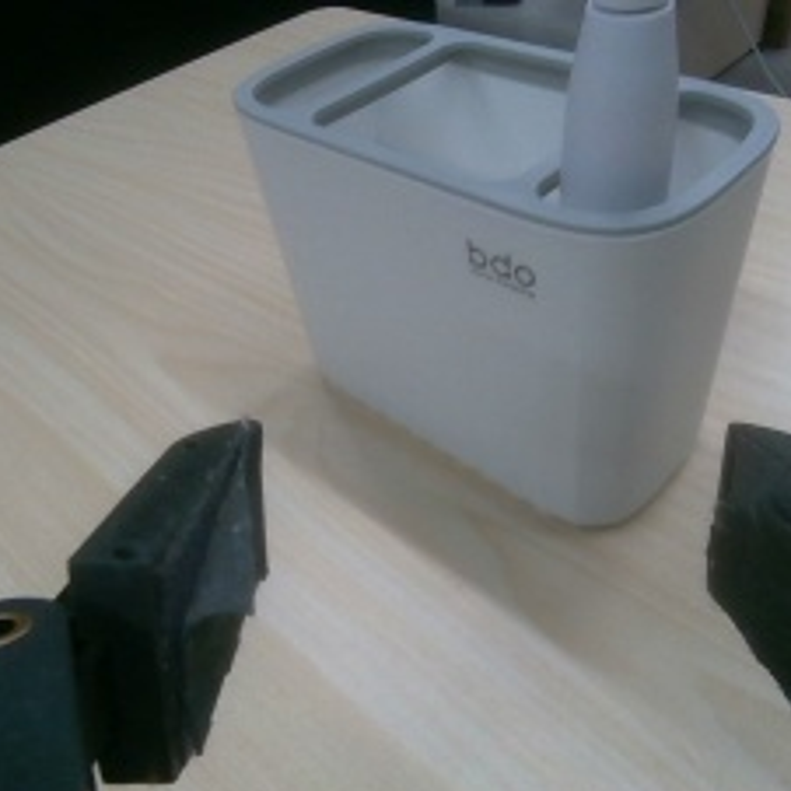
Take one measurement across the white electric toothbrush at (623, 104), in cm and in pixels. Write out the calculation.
Physical span ≈ 2.2 cm
Edges: (570, 100), (678, 110)
Apparent span = sqrt((678 - 570)^2 + (110 - 100)^2) = 108 px
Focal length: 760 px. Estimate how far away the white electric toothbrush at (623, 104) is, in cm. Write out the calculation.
Distance from the camera = focal length * physical span / apparent span = 760 * 2.2 / 108 = 15.5 cm
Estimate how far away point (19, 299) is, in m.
0.367
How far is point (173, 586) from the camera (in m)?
0.068
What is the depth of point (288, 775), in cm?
20.0
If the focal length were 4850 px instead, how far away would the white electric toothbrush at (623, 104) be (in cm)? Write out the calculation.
Distance from the camera = focal length * physical span / apparent span = 4850 * 2.2 / 108 = 98.8 cm
